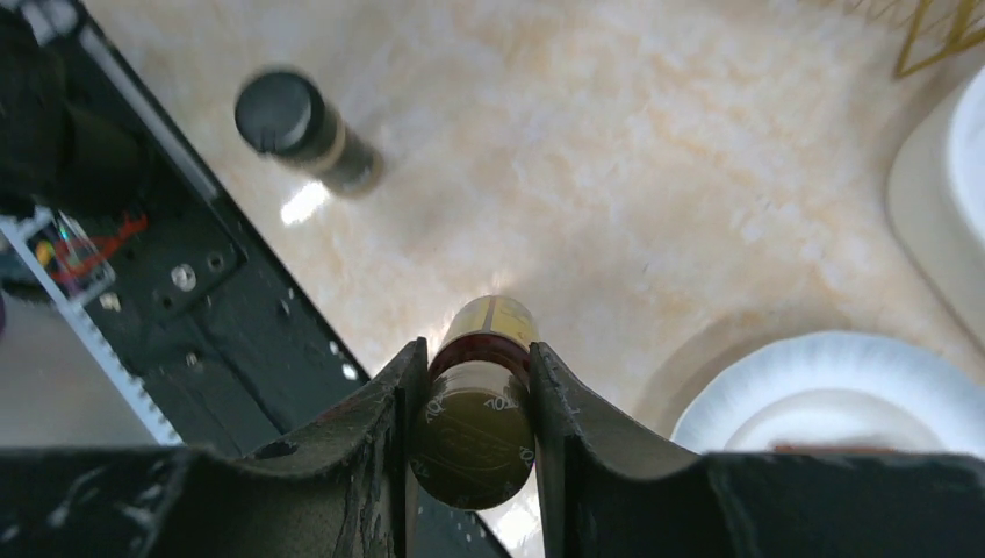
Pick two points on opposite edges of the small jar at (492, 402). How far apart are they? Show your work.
Physical size: about 1.9 cm
Opposite edges: (428, 400), (528, 404)
Size in pixels = sqrt((528 - 428)^2 + (404 - 400)^2) = 100 px
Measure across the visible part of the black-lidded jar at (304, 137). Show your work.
Physical size: about 3.6 cm
Opposite edges: (280, 161), (335, 109)
Size in pixels = sqrt((335 - 280)^2 + (161 - 109)^2) = 76 px
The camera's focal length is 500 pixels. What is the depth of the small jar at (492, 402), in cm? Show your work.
Depth = focal length * physical size / size in pixels = 500 * 1.9 / 100 = 9.5 cm
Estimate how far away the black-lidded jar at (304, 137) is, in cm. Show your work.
Depth = focal length * physical size / size in pixels = 500 * 3.6 / 76 = 23.7 cm
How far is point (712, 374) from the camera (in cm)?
31.2
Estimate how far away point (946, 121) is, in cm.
24.5
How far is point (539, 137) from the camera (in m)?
0.32
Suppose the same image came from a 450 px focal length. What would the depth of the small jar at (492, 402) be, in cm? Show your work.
Depth = focal length * physical size / size in pixels = 450 * 1.9 / 100 = 8.6 cm
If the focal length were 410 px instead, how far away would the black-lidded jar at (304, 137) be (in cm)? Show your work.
Depth = focal length * physical size / size in pixels = 410 * 3.6 / 76 = 19.4 cm
